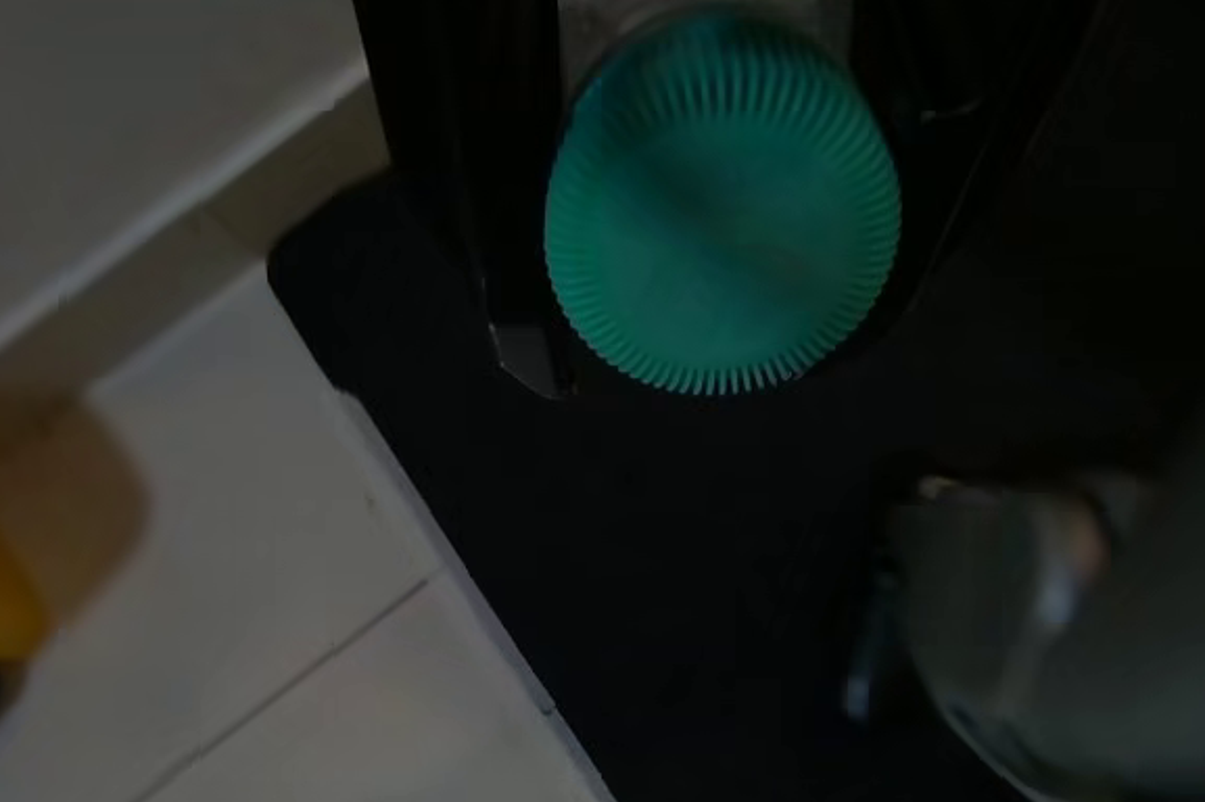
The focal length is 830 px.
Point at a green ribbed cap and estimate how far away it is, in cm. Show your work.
Position in the image: (723, 197)
Endpoints: (661, 385), (788, 29)
Size in the image = √((788 - 661)² + (385 - 29)²) = 378 px
Real size ≈ 3.2 cm
Distance = focal length · real size / size in the image = 830 · 3.2 / 378 = 7.0 cm
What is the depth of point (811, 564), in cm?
48.3
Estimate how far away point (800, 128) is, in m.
0.065
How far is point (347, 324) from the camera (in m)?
0.578
